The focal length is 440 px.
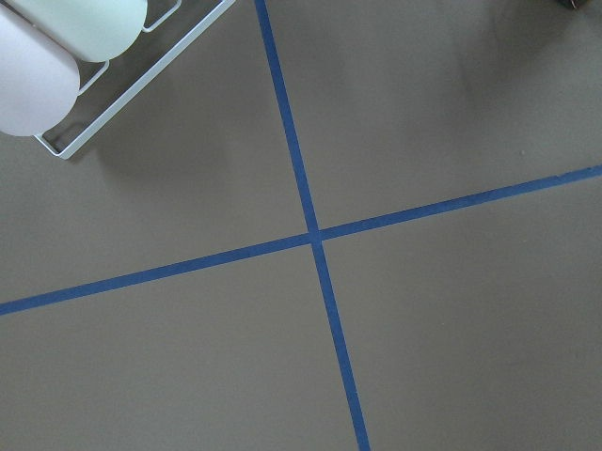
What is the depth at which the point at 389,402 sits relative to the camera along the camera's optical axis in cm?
39.0

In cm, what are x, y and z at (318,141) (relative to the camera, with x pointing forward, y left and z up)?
(40.3, -1.6, 8.0)

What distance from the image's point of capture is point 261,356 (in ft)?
1.278

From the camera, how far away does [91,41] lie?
302 mm

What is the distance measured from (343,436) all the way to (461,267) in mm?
184

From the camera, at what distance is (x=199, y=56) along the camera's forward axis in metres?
0.404

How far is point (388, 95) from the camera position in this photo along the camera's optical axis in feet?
1.334

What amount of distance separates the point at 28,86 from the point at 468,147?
1.165 feet

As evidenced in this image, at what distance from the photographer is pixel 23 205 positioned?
393 millimetres

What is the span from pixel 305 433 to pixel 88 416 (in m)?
0.191

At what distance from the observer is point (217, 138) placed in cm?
40.1

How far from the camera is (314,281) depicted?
1.295ft

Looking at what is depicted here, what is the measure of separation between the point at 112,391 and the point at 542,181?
17.03 inches

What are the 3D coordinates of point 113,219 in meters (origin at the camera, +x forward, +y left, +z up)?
(0.394, 0.169, 0.008)

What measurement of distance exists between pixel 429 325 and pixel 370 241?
0.093 m

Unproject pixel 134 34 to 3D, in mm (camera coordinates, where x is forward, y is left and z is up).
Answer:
(314, 120, 140)

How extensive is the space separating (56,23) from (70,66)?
32 millimetres

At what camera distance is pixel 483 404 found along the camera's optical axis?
391mm
